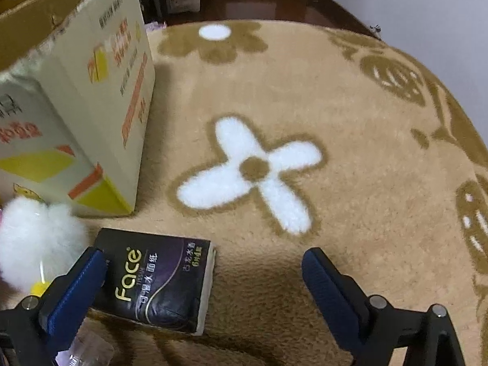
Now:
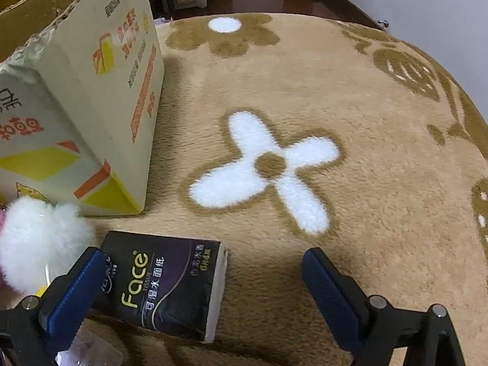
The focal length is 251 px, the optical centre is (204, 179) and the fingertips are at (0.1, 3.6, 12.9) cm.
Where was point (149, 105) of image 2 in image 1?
[140, 111]
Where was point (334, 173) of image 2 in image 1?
[316, 176]
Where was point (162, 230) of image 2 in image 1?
[153, 229]
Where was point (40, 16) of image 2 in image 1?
[38, 22]
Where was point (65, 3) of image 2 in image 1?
[62, 11]
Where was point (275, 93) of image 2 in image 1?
[262, 99]
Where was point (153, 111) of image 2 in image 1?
[144, 116]
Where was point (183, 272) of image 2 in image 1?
[176, 267]
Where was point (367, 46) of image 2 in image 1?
[354, 53]
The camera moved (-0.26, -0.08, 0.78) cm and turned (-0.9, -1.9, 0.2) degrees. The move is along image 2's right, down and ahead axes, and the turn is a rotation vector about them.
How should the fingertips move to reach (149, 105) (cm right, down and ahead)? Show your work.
Same point in image 1: (140, 111)
Lens distortion: small
Corrected for the turn = (140, 111) rotated by (0.9, 1.9, -0.2) degrees = (148, 108)
Disparity in y = 108 − 105 = 3 px, too small to triangulate
Estimated depth ≈ 15.8 cm
Right of the camera ≈ -3.6 cm
Down from the camera ≈ -4.9 cm
From the fingertips = (right, down, depth) − fingertips = (-3.6, -4.9, 15.8) − (0.1, 3.6, 12.9) = (-3.7, -8.5, 2.9) cm
Would the fingertips close on that exact spot? no
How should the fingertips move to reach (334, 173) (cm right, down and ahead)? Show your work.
Same point in image 1: (316, 176)
Lens distortion: too large to triangulate
Estimated depth ≈ 13.6 cm
Right of the camera ≈ 7.8 cm
Down from the camera ≈ -0.4 cm
From the fingertips = (right, down, depth) − fingertips = (7.8, -0.4, 13.6) − (0.1, 3.6, 12.9) = (7.7, -4.0, 0.7) cm
Would the fingertips close on that exact spot? no
